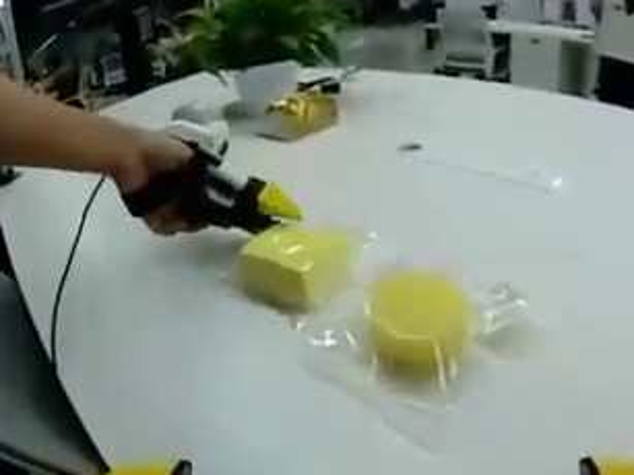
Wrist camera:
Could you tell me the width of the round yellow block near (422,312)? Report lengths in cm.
About 8.3 cm.

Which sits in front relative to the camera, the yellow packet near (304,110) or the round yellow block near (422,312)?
The round yellow block.

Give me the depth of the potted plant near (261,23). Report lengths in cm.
About 77.6 cm.

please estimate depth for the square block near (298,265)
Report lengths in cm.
About 36.5 cm.

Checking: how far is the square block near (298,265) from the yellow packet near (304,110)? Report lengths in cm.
About 50.5 cm.

